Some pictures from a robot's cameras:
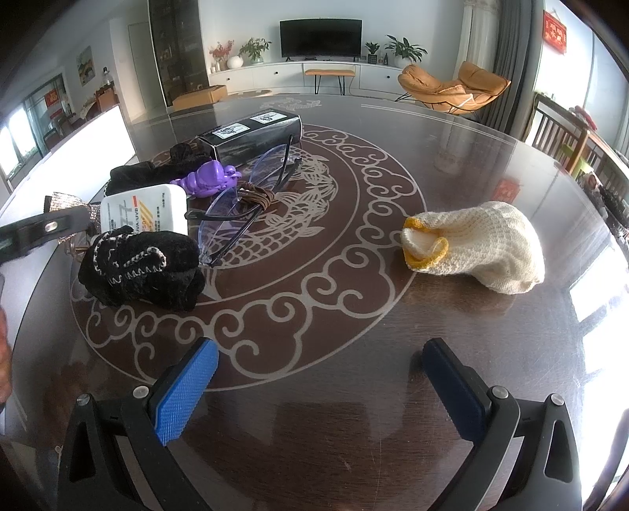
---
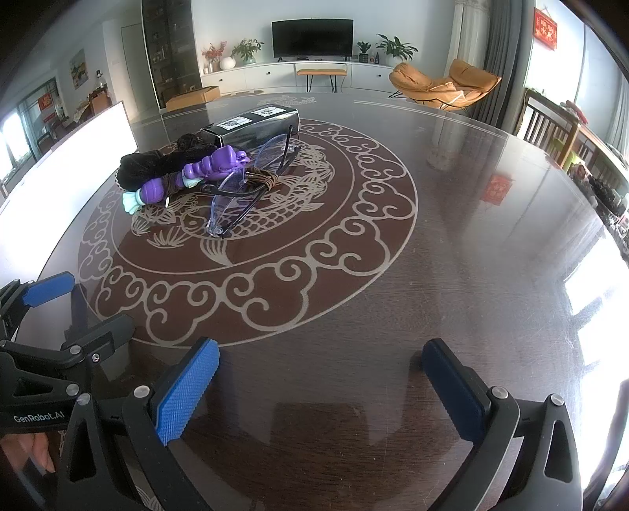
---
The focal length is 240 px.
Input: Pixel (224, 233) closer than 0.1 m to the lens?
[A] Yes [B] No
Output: [B] No
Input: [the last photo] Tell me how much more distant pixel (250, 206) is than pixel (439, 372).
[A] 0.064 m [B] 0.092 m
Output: [B] 0.092 m
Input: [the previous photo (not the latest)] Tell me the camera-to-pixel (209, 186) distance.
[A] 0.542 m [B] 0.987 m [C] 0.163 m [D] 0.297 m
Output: [C] 0.163 m
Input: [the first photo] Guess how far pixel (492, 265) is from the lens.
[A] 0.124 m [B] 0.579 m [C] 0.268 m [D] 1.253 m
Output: [A] 0.124 m
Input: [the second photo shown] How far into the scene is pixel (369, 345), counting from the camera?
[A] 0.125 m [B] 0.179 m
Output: [A] 0.125 m
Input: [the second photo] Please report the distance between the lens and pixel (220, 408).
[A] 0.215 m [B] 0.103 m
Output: [B] 0.103 m
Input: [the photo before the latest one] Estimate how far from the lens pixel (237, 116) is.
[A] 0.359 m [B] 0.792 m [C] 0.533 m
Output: [A] 0.359 m
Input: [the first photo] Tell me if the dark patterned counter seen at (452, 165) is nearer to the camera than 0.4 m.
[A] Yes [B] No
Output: [A] Yes
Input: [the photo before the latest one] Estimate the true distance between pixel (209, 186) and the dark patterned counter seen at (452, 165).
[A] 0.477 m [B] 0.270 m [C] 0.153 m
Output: [B] 0.270 m
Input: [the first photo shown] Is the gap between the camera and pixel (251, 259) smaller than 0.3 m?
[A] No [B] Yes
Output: [B] Yes
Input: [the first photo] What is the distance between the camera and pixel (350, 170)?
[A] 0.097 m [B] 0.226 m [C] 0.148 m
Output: [B] 0.226 m
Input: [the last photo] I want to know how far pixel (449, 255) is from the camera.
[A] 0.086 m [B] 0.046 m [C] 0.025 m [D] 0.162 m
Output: [D] 0.162 m
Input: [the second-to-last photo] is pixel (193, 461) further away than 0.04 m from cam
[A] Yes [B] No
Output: [A] Yes
